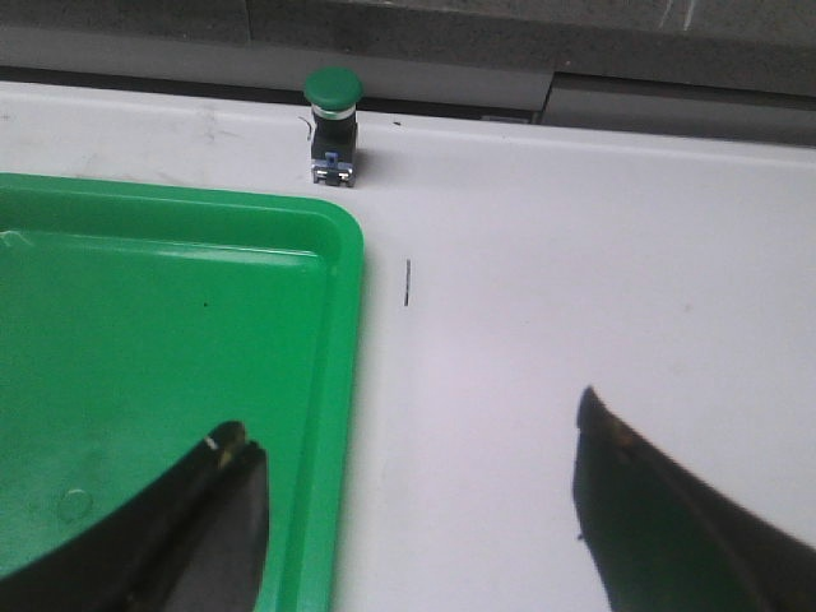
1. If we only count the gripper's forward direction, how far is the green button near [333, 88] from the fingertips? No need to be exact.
Something like 32 cm.
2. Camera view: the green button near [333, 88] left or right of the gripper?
The green button near [333, 88]? left.
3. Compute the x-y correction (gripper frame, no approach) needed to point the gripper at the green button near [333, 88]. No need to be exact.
The gripper should go 5 cm to the left and 5 cm up.
